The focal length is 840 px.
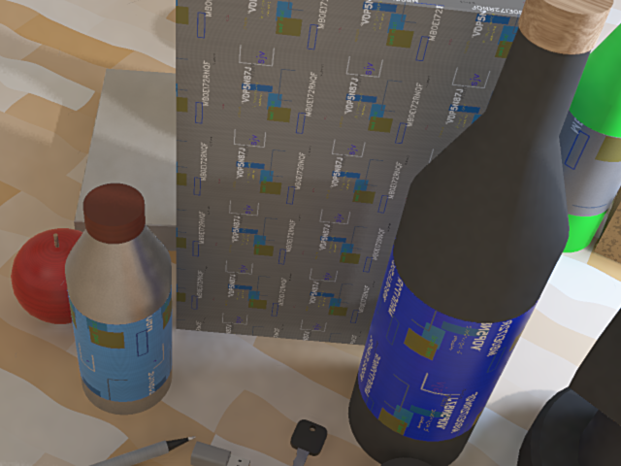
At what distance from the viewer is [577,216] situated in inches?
24.17

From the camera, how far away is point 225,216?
18.65 inches

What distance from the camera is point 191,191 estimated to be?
0.460 metres

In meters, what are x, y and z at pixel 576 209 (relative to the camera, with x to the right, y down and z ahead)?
(0.191, -0.017, 0.609)

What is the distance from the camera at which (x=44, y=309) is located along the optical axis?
51.2cm

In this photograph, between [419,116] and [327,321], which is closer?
[419,116]

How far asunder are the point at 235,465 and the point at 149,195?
209 millimetres

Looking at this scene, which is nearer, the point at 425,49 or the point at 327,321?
the point at 425,49

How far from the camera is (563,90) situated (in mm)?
325

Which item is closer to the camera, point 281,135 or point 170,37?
point 281,135

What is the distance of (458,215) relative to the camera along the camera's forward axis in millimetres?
363

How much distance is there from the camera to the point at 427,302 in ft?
1.298

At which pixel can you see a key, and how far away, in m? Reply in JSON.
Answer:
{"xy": [308, 441], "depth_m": 0.505}

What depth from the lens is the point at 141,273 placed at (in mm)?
428

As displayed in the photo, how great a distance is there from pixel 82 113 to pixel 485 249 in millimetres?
431

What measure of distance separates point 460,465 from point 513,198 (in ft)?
0.722

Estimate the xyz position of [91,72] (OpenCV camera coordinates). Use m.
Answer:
(-0.189, -0.139, 0.726)

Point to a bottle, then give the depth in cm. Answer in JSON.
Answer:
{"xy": [474, 249], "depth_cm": 36.4}

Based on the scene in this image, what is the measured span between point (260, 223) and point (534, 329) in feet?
0.743
